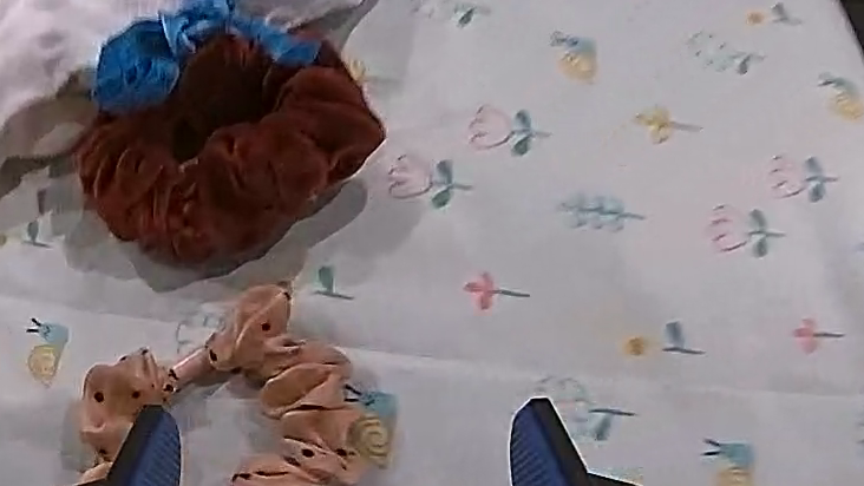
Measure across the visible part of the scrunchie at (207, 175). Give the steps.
Actual size ≈ 8.0 cm
Edges: (111, 231), (345, 69)
Size in the image = √((345 - 111)² + (231 - 69)²) = 285 px
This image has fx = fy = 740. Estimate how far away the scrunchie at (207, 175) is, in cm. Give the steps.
Distance = focal length · actual size / size in the image = 740 · 8.0 / 285 = 20.8 cm
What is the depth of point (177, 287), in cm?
20.7
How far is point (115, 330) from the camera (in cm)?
20.3
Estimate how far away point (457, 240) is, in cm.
20.4
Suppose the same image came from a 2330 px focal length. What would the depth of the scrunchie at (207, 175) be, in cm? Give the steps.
Distance = focal length · actual size / size in the image = 2330 · 8.0 / 285 = 65.4 cm
